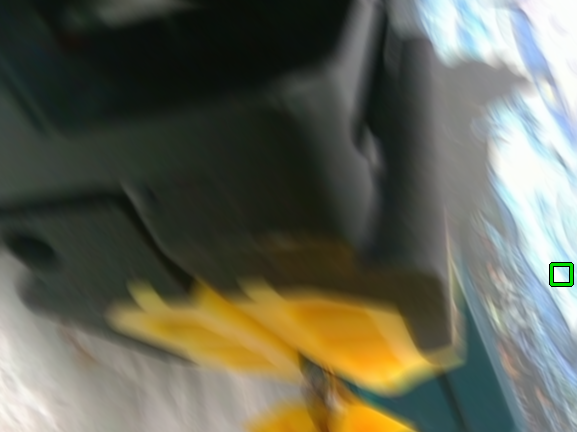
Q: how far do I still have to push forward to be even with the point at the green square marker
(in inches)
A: 2.5 inches
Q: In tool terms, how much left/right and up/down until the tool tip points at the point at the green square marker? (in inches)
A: 3.0 inches to the right and 0.0 inches up
